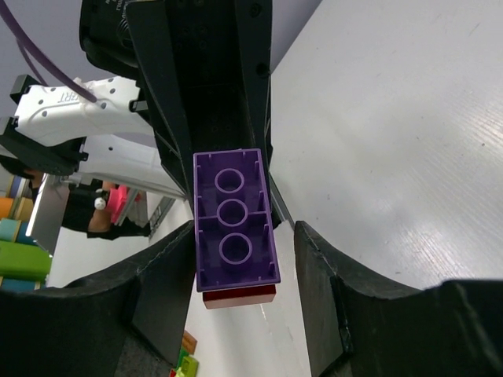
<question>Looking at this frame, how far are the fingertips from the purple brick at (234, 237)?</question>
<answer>Something like 0.024 m.</answer>
